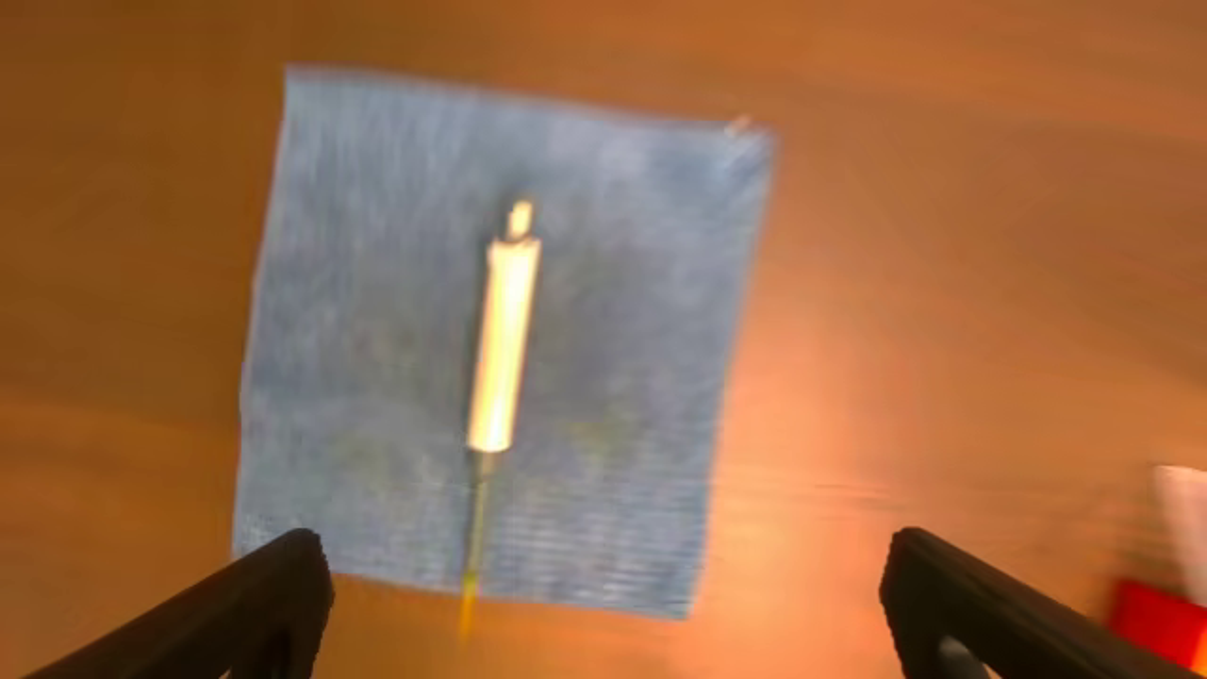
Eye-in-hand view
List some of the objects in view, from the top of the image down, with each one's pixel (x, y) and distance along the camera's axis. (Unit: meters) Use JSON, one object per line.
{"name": "blue denim cloth", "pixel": [389, 195], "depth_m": 0.374}
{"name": "red object", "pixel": [1172, 627], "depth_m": 0.360}

